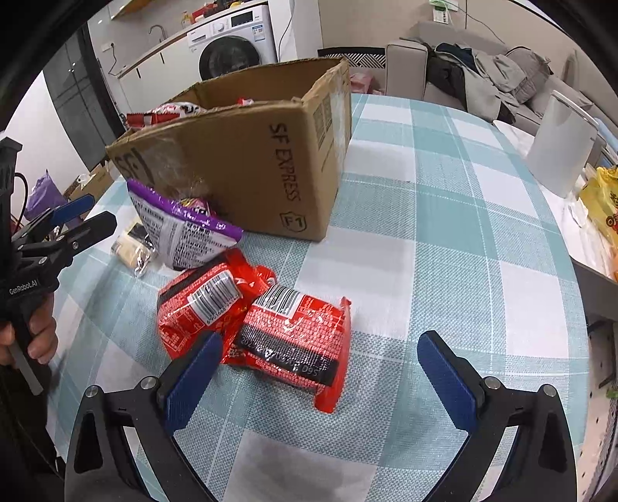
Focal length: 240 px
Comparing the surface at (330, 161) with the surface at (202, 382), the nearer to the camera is the surface at (202, 382).
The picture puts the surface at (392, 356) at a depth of 5 inches.
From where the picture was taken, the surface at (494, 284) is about 6 inches away.
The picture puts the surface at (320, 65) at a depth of 7 inches.
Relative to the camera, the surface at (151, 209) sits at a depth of 5 inches.
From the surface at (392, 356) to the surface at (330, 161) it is 6 inches.
